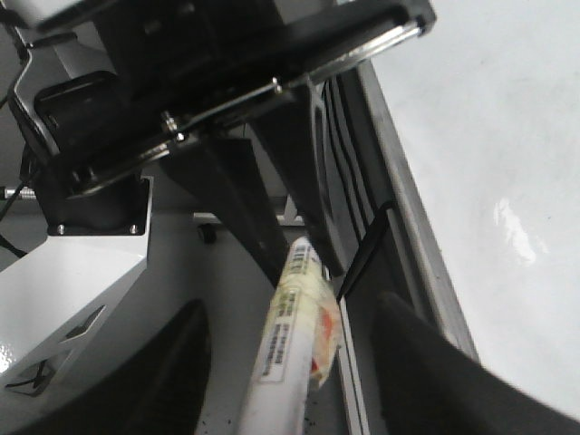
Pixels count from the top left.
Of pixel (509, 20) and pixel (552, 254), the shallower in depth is pixel (552, 254).
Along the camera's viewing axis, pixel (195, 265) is 130.7 centimeters out.
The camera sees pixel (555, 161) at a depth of 35.4 centimeters.
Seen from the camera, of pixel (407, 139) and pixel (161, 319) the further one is pixel (161, 319).
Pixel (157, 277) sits 127.0 centimeters from the camera.
